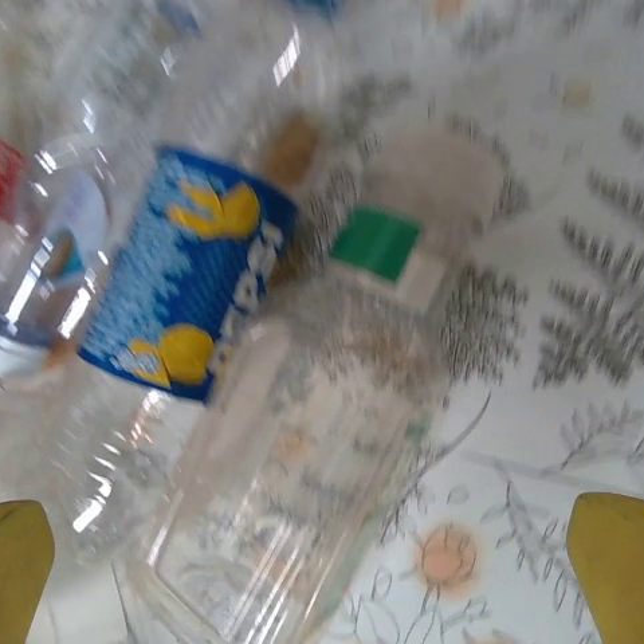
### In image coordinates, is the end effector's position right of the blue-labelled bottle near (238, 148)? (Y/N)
Y.

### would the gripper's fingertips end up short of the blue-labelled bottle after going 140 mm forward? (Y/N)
Y.

